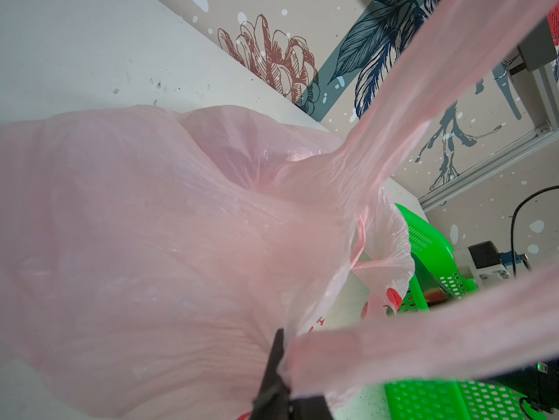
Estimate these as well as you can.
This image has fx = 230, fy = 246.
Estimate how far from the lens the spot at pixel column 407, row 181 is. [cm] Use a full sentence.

The spot at pixel column 407, row 181 lies at roughly 83.9 cm from the camera.

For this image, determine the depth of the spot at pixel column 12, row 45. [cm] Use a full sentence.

From the viewpoint of this photo, the spot at pixel column 12, row 45 is 22.9 cm away.

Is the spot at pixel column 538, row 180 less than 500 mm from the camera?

no

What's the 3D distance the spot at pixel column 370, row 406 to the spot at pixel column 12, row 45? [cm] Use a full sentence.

The spot at pixel column 12, row 45 lies at a distance from the spot at pixel column 370, row 406 of about 51.1 cm.

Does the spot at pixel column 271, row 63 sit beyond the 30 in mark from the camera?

no

